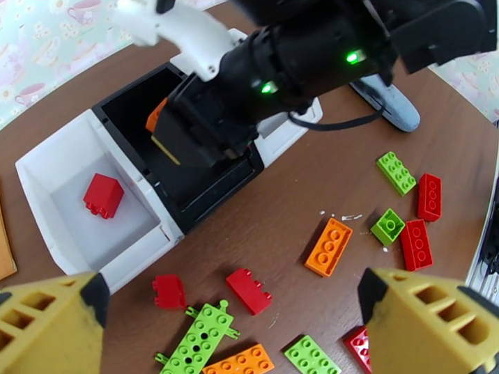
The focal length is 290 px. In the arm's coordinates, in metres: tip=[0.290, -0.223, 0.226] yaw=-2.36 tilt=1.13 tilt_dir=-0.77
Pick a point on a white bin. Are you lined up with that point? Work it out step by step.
White bin: pixel (56, 180)
Where the gripper would land if lowered straight down: (235, 326)
Gap right in the image ≈ -0.231 m
Gap up in the image ≈ 0.156 m
Image right, in the arm's axes = (cos(yaw), sin(yaw)) = (cos(-2.36), sin(-2.36)) = (-0.710, -0.704)
Image up, in the arm's axes = (-sin(yaw), cos(yaw)) = (0.704, -0.710)
Move = gap right × image right + gap up × image up = -0.231 × (-0.710, -0.704) + 0.156 × (0.704, -0.710) = (0.274, 0.052) m
Target = tip + move = (0.290, -0.223) + (0.274, 0.052) = (0.564, -0.171) m
Length of the move = √(0.274² + 0.052²) = 0.279 m
Lined up (within 0.02 m)? 0.279 ≥ 0.02, so no
